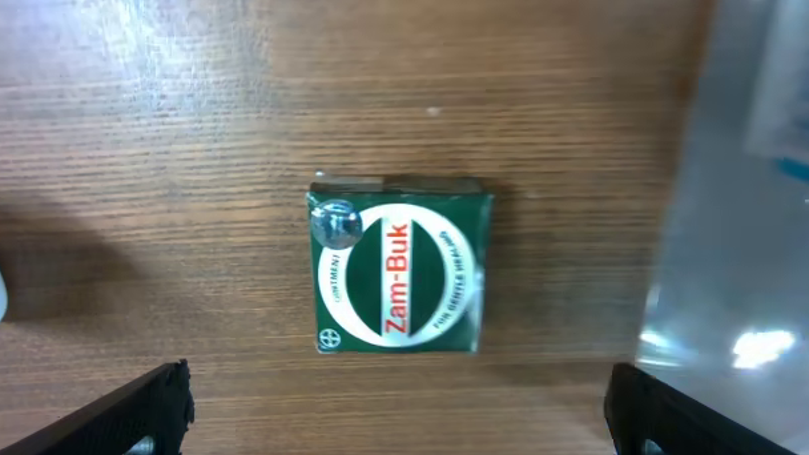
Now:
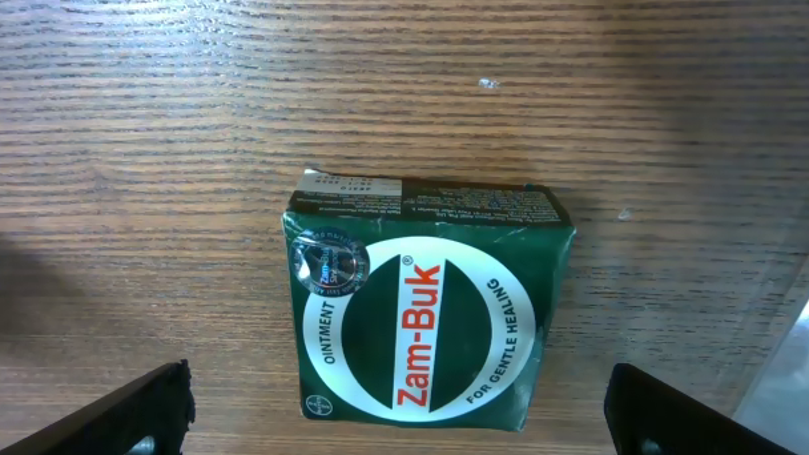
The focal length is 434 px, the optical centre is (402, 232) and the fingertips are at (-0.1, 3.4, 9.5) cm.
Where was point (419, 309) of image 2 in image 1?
[396, 256]
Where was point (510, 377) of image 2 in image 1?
[462, 305]
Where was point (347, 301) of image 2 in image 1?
[349, 252]
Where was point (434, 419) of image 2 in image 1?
[412, 344]
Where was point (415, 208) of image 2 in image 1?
[391, 188]
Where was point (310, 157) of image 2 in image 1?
[320, 164]
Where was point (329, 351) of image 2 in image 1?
[336, 292]
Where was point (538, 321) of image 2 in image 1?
[475, 260]
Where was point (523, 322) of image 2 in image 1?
[466, 262]
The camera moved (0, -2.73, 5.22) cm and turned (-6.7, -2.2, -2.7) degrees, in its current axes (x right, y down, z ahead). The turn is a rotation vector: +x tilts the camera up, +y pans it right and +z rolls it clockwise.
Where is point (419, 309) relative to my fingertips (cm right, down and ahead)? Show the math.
In image 1: (396, 256)
Lens distortion: small
Corrected for the turn = (396, 256) rotated by (6.7, 2.2, 2.7) degrees = (413, 205)
Shift in y = 205 - 309 = -104 px
Pixels from centre = 205 - 232 = -27 px
Depth = (focal length * move down - pixels from centre * move ahead) / shift = (434 * (-2.73) - (-27) * 5.22) / (-104) = (-1184.82 - (-140.94)) / (-104) = -1043.88 / (-104) = 10.0 cm
Right of the camera = (x - centre x) * depth / focal length = (419 - 402) * 10.0 / 434 = 0.4 cm
Down from the camera = (y - centre y) * depth / focal length = (309 - 232) * 10.0 / 434 = 1.8 cm
Offset = (right, down, depth) - fingertips = (0.4, 1.8, 10.0) - (-0.1, 3.4, 9.5) = (0.5, -1.6, 0.5) cm
Between the fingers? maybe
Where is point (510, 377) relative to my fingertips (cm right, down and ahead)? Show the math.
In image 1: (462, 305)
Lens distortion: small
Corrected for the turn = (462, 305) rotated by (6.7, 2.2, 2.7) degrees = (476, 257)
Shift in y = 257 - 377 = -120 px
Pixels from centre = 257 - 232 = 25 px
Depth = (focal length * move down - pixels from centre * move ahead) / shift = (434 * (-2.73) - 25 * 5.22) / (-120) = (-1184.82 - 130.5) / (-120) = -1315.32 / (-120) = 11.0 cm
Right of the camera = (x - centre x) * depth / focal length = (510 - 402) * 11.0 / 434 = 2.7 cm
Down from the camera = (y - centre y) * depth / focal length = (377 - 232) * 11.0 / 434 = 3.7 cm
Offset = (right, down, depth) - fingertips = (2.7, 3.7, 11.0) - (-0.1, 3.4, 9.5) = (2.8, 0.3, 1.5) cm
Between the fingers? maybe
